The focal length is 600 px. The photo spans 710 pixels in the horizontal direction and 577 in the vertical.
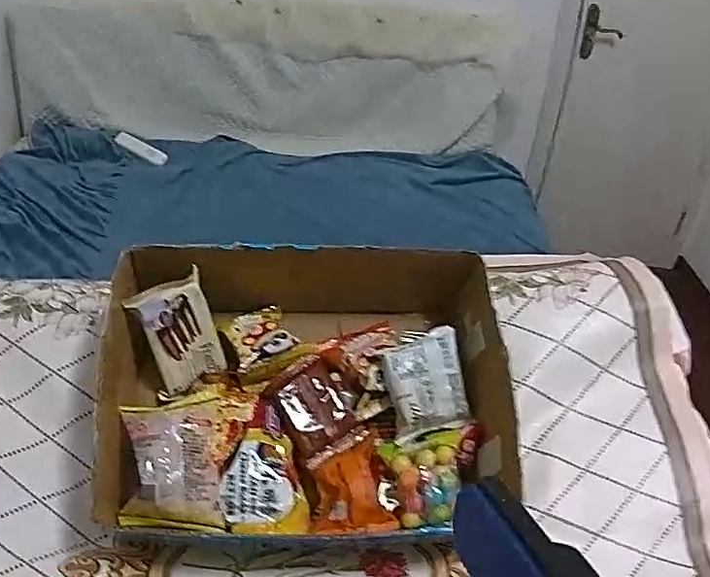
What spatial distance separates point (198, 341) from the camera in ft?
1.671

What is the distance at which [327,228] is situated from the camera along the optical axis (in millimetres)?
1386

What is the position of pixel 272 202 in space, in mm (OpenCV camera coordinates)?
(-199, -211, 1442)

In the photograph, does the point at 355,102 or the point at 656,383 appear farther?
the point at 355,102

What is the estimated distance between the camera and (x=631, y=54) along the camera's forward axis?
168.4cm

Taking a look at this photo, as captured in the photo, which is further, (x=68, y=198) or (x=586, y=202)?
(x=586, y=202)

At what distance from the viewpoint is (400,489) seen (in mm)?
470

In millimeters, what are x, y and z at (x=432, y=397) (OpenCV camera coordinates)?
(69, 92, 507)

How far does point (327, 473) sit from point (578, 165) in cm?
174.4

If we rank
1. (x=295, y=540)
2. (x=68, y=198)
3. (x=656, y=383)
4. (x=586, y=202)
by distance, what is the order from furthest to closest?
1. (x=586, y=202)
2. (x=68, y=198)
3. (x=656, y=383)
4. (x=295, y=540)

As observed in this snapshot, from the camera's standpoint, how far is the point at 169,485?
41.2 centimetres

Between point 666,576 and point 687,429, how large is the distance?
0.148m

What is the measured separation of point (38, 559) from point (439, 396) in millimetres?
360

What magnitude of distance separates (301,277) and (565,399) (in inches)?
11.24

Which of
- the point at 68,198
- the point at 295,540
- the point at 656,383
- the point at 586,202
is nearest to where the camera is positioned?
the point at 295,540

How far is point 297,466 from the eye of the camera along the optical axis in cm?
48.4

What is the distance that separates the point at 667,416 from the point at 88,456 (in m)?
0.564

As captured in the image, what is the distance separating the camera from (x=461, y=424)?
513 mm

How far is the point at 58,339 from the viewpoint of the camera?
526 millimetres

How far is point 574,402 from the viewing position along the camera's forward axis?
0.556 m

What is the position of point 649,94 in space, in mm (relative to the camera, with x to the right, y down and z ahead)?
(1039, -634, 1780)

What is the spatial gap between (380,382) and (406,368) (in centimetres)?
2.7

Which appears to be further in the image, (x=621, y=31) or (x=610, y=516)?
(x=621, y=31)
